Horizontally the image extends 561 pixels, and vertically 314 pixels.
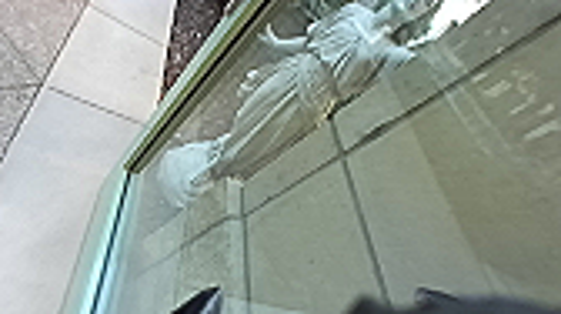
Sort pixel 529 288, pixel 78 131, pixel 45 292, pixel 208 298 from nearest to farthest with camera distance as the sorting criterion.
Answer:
pixel 208 298
pixel 529 288
pixel 45 292
pixel 78 131

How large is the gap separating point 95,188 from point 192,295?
98.3cm

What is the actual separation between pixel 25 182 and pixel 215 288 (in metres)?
1.481

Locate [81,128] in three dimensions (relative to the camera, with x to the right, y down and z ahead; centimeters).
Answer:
(-87.8, -12.6, 134.0)

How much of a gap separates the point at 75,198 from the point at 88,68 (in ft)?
2.050

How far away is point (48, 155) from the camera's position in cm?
127.9

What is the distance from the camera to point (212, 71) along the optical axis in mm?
956

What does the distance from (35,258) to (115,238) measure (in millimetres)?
370

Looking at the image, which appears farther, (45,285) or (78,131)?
(78,131)

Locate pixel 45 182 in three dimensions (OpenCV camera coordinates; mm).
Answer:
(-981, 106, 1262)

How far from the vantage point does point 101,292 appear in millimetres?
906

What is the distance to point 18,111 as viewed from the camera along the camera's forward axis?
1.158 meters

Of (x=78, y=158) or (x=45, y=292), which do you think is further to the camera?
(x=78, y=158)

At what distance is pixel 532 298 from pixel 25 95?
1.582 meters

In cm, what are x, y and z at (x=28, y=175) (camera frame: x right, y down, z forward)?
(-102.2, 7.6, 122.7)

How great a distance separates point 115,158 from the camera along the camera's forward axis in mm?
1412

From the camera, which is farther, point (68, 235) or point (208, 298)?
point (68, 235)

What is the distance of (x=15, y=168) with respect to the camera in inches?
47.27

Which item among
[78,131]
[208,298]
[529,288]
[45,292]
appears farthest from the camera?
[78,131]

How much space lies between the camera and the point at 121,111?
1.480 metres

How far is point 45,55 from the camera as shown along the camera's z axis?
4.335ft

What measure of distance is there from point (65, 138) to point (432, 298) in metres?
1.542

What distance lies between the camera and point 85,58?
145.0cm
